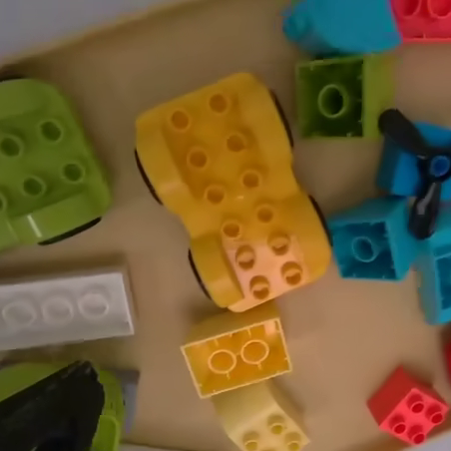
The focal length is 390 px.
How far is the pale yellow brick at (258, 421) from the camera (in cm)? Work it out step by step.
Actual size: about 3.8 cm
Edges: (231, 440), (290, 401)
Size in the image = sqrt((290 - 231)^2 + (440 - 401)^2) = 71 px
Distance from the camera = focal length * actual size / size in the image = 390 * 3.8 / 71 = 20.9 cm
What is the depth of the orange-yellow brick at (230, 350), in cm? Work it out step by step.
Actual size: about 4.8 cm
Edges: (187, 364), (283, 334)
Size in the image = sqrt((283 - 187)^2 + (364 - 334)^2) = 101 px
Distance from the camera = focal length * actual size / size in the image = 390 * 4.8 / 101 = 18.5 cm
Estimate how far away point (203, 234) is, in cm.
16.7
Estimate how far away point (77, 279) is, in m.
0.175
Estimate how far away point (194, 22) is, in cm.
16.3
